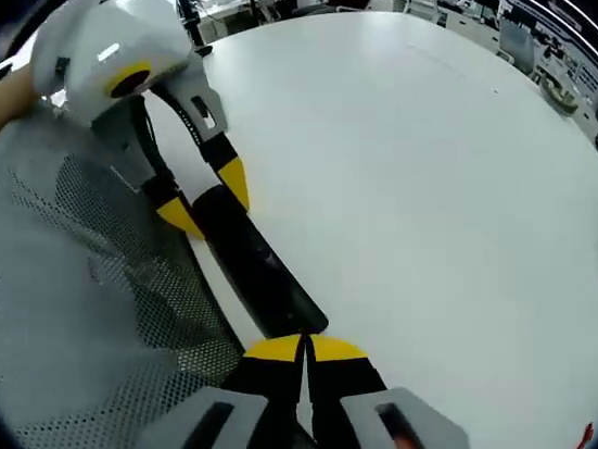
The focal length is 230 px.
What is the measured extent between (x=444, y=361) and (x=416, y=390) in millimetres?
31

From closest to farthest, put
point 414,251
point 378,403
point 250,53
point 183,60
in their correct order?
point 378,403 < point 183,60 < point 414,251 < point 250,53

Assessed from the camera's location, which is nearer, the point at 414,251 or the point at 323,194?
the point at 414,251

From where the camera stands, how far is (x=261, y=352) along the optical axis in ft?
0.268

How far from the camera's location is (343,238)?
179mm

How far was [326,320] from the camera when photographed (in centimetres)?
14.6

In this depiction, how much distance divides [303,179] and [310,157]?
0.098 ft

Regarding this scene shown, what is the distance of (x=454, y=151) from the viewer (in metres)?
0.212

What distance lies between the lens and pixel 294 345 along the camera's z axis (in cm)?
8.9

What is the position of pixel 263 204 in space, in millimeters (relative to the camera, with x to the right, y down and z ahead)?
(-32, -17, 201)

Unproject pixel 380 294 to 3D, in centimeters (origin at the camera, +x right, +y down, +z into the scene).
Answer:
(5.9, 5.0, 15.5)

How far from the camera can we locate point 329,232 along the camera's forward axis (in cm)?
18.3

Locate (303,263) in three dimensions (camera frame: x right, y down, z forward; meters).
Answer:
(0.003, 0.030, 0.172)

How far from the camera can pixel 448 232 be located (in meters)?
0.170

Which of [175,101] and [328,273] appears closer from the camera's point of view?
[175,101]

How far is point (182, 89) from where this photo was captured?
0.119 metres

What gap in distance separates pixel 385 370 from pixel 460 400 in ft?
0.251

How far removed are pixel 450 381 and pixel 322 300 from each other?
0.123 m

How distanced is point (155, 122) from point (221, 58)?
24.4 cm

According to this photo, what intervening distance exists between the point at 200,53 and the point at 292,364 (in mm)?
658

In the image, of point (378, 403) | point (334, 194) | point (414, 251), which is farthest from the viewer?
point (334, 194)

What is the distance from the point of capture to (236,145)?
24.3 centimetres

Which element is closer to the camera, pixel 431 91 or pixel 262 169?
pixel 262 169
